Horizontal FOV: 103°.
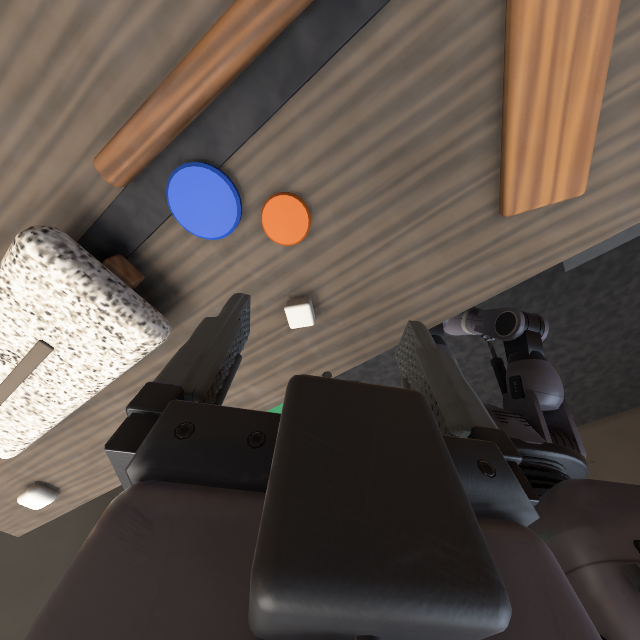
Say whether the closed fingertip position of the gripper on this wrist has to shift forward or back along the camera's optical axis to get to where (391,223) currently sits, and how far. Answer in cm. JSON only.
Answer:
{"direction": "forward", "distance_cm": 17.8}

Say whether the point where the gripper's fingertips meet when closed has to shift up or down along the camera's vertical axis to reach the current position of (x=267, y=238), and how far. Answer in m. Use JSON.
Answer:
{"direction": "up", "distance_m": 0.117}

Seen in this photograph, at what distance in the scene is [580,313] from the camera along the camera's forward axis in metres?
1.261

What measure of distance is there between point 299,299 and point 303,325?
0.040 m

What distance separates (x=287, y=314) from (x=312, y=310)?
0.038m

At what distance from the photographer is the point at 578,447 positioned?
0.632m

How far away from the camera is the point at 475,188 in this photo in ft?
1.029

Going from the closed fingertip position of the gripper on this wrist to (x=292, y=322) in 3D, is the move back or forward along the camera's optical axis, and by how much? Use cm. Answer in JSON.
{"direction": "forward", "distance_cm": 22.7}

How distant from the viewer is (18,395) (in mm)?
422

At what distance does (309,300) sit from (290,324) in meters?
0.047

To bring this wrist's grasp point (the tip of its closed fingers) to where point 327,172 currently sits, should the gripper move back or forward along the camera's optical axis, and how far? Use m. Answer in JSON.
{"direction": "forward", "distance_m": 0.151}

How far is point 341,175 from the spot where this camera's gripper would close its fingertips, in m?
0.237

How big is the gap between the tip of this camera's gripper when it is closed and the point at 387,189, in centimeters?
24.3

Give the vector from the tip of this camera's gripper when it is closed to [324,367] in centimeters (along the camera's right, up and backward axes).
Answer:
(0.4, -8.3, -30.7)

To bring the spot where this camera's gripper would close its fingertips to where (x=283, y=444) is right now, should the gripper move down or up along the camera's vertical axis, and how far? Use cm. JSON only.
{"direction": "down", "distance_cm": 1.6}

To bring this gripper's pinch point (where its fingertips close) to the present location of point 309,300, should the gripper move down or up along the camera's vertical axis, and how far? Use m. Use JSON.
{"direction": "up", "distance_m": 0.033}

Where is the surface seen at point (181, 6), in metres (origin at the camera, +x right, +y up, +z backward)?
(-0.132, 0.300, -0.243)

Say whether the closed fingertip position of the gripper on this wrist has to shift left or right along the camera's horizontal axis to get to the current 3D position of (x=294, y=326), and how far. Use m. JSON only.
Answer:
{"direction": "left", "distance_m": 0.043}

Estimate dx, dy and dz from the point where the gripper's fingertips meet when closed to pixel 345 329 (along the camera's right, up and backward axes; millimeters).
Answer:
(38, -12, -264)

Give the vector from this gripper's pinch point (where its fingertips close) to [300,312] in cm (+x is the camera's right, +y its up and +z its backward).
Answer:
(-3.3, 1.5, -21.8)
